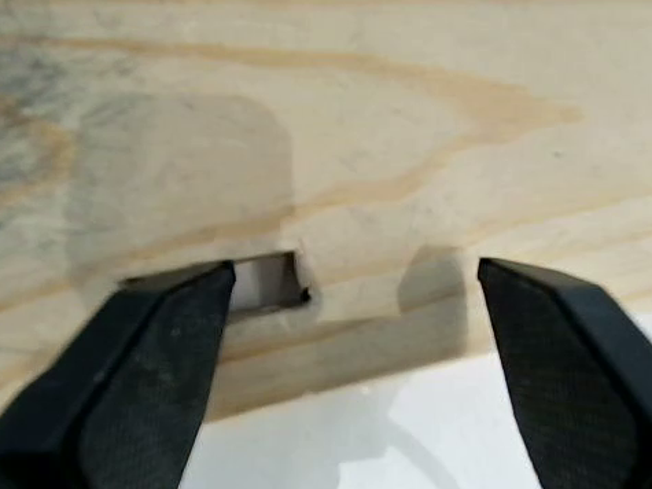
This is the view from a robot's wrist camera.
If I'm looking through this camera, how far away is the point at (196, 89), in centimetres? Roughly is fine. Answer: 11 cm
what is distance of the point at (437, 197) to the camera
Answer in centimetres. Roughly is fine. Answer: 11 cm
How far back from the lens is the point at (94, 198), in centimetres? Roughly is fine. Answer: 10 cm
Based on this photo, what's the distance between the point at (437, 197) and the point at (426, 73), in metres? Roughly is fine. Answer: 0.04 m
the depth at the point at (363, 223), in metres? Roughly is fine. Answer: 0.10 m
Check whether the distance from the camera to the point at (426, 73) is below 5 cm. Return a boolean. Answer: false
